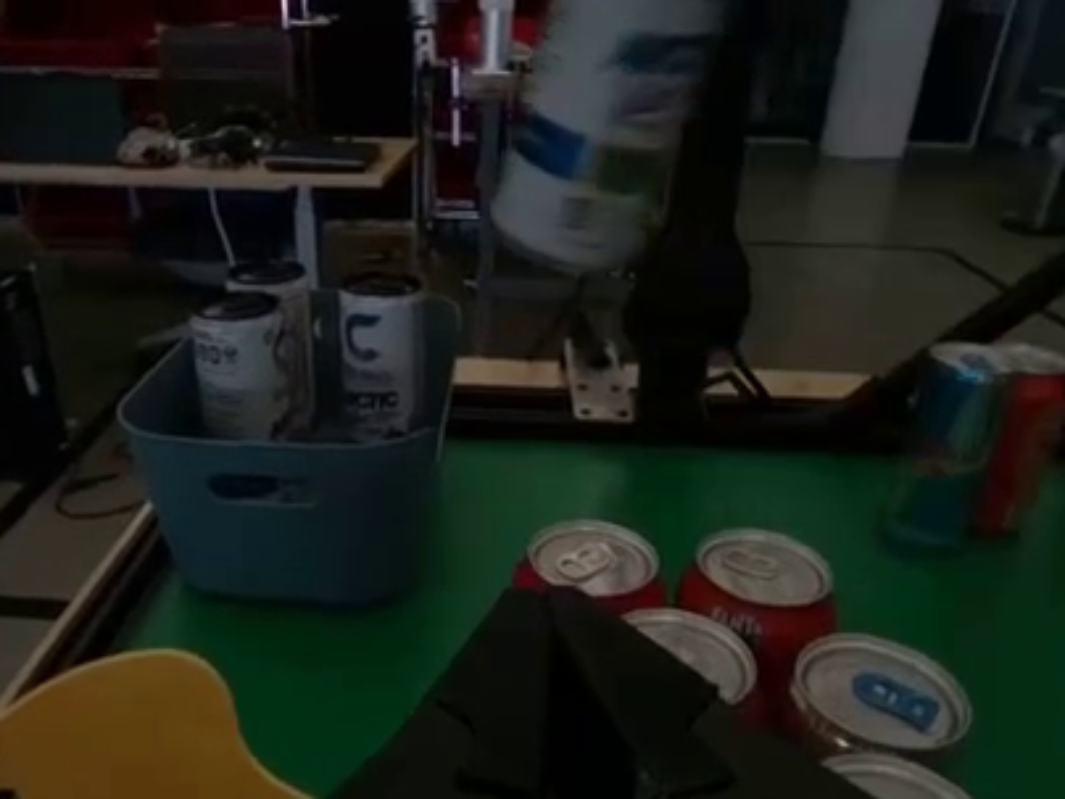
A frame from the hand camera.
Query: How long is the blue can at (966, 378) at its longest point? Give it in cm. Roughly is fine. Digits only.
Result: 14
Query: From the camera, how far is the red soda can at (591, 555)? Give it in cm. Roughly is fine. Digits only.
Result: 36
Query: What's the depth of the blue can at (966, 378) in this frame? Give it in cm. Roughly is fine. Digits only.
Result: 52
